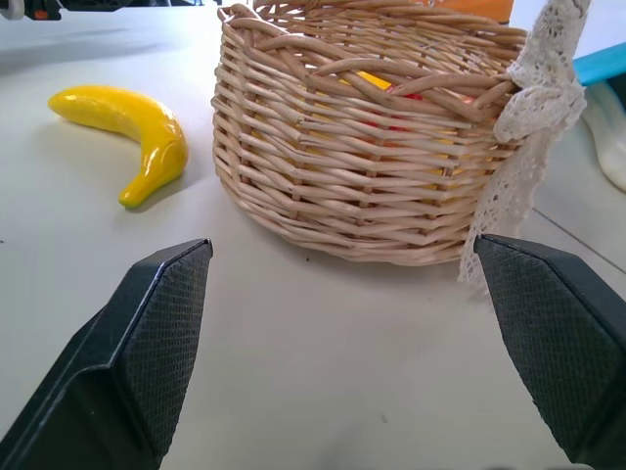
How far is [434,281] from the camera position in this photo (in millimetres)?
207

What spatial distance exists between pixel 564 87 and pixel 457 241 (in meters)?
0.083

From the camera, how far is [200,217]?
0.771 ft

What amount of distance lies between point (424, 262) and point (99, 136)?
0.873 feet

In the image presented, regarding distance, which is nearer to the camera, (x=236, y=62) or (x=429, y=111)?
(x=429, y=111)

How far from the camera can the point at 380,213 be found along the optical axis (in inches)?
7.16

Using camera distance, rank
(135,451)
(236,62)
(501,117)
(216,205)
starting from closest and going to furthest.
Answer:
(135,451) → (501,117) → (236,62) → (216,205)

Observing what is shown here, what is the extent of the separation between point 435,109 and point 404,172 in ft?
0.097

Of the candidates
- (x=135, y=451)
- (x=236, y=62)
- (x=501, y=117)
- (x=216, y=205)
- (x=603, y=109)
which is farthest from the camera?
(x=603, y=109)

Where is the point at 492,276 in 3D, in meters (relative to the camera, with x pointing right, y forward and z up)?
(0.046, 0.095, -0.010)

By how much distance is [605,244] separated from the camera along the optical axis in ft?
0.819

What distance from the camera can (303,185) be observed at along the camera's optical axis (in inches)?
7.46

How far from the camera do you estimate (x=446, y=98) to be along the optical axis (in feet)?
0.491

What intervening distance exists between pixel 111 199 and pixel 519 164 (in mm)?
231

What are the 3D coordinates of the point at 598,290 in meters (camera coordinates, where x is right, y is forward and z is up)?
(0.050, 0.066, -0.009)

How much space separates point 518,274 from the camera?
8.2 centimetres

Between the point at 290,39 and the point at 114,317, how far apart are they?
0.137 metres

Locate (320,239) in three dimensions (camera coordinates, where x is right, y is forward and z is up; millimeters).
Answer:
(6, 198, -2)

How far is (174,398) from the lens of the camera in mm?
73

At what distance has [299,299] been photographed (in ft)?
0.628

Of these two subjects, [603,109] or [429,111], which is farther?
[603,109]

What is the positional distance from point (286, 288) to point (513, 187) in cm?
12.0
